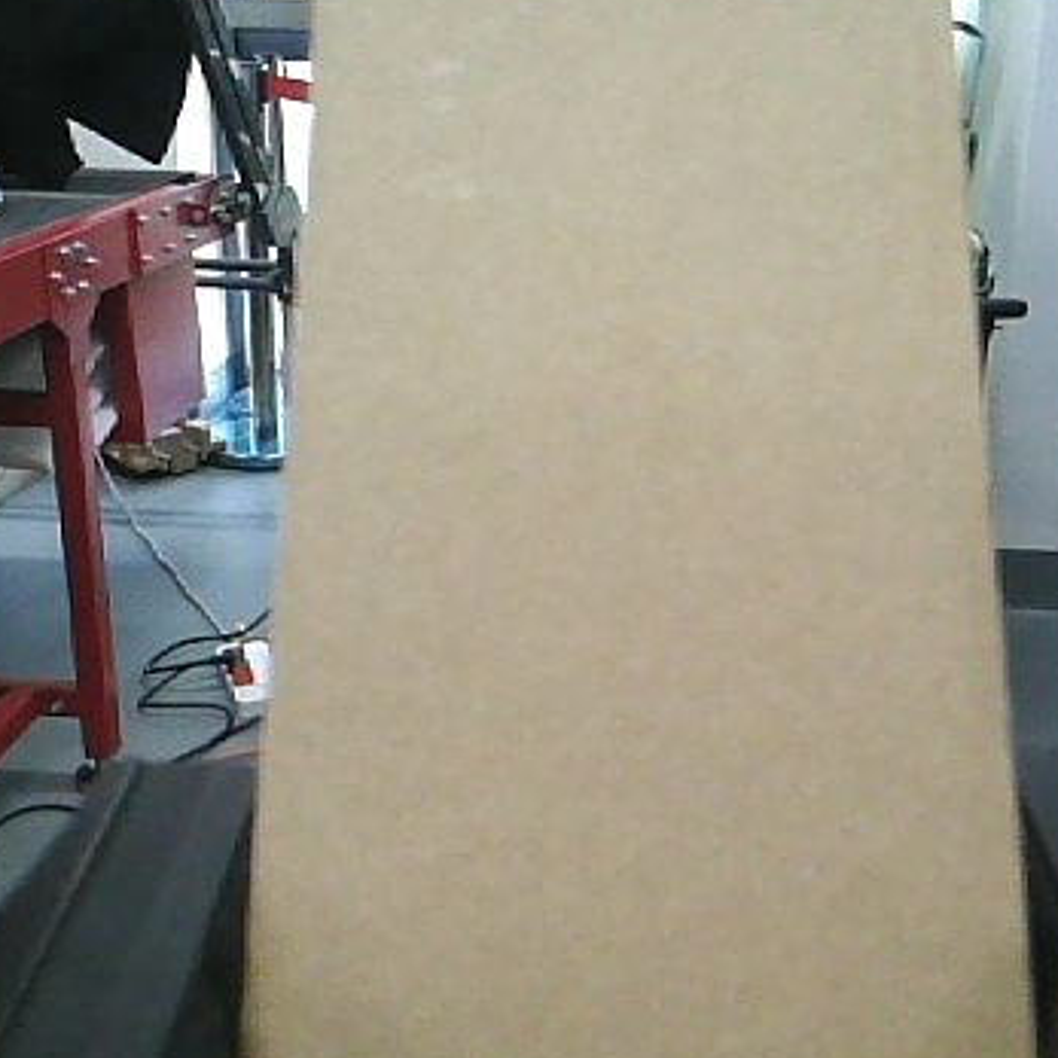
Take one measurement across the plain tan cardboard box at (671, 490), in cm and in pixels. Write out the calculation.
Actual span ≈ 4.1 cm
Edge pixels: (291, 490), (986, 490)
Apparent span = 986 − 291 = 695 px
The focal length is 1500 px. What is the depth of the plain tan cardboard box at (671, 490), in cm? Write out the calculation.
Depth = focal length × actual span / apparent span = 1500 × 4.1 / 695 = 8.8 cm
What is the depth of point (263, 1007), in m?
0.08
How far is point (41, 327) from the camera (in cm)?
187.5
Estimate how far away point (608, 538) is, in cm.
8.9
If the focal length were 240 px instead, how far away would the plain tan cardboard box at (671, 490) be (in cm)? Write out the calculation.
Depth = focal length × actual span / apparent span = 240 × 4.1 / 695 = 1.4 cm
